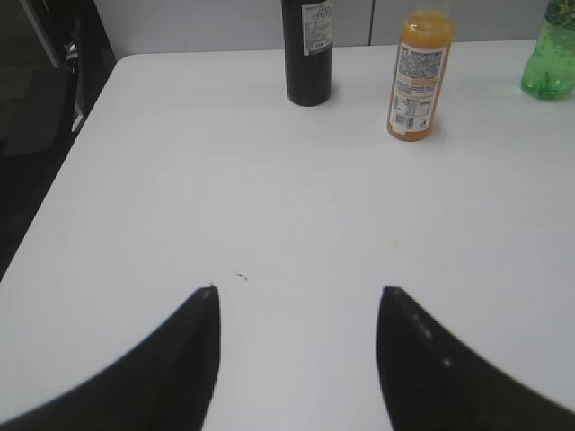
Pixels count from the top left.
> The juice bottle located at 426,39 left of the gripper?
no
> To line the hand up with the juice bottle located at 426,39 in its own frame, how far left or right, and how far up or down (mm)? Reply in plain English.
The alignment correction needed for the juice bottle located at 426,39 in the end effector's frame is 124mm right and 70mm up.
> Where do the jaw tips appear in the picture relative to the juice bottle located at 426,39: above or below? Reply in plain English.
The jaw tips appear below the juice bottle located at 426,39 in the picture.
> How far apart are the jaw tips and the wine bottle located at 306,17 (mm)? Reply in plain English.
The gap between the jaw tips and the wine bottle located at 306,17 is about 434mm.
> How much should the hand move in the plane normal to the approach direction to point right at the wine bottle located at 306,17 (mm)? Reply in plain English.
In the end effector's frame, pointing the fingers straight at the wine bottle located at 306,17 calls for a shift of 13mm right and 93mm up.
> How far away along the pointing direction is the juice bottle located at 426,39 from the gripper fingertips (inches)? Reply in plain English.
Counting only the direction the gripper points, the juice bottle located at 426,39 is ahead of the jaw tips by 13.7in.
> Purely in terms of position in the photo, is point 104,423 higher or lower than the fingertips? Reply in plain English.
In the photo, point 104,423 appears lower than the fingertips.
